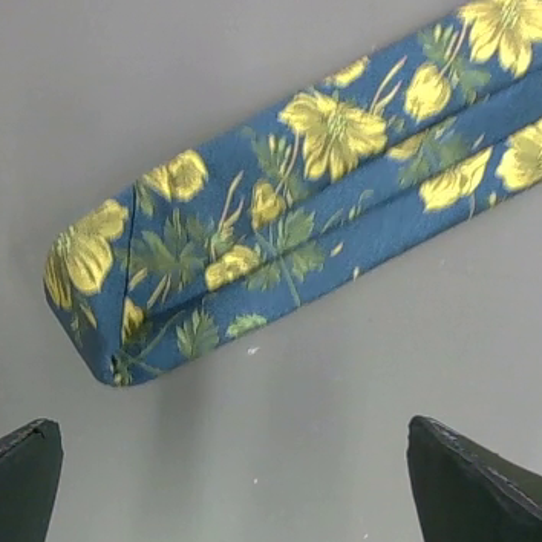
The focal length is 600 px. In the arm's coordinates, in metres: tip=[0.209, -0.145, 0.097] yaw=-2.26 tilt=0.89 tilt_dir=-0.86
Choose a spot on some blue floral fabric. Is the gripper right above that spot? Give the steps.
Blue floral fabric: at (443, 124)
Spot straight below the gripper: (188, 406)
Gap right in the image ≈ 0.103 m
Gap up in the image ≈ 0.114 m
Image right, in the arm's axes = (cos(yaw), sin(yaw)) = (cos(-2.26), sin(-2.26)) = (-0.636, -0.772)
Image up, in the arm's axes = (-sin(yaw), cos(yaw)) = (0.772, -0.636)
Move = gap right × image right + gap up × image up = 0.103 × (-0.636, -0.772) + 0.114 × (0.772, -0.636) = (0.023, -0.152) m
Target = tip + move = (0.209, -0.145) + (0.023, -0.152) = (0.232, -0.297) m
Length of the move = √(0.023² + (-0.152)²) = 0.154 m
Lined up (within 0.02 m)? 0.154 ≥ 0.02, so no
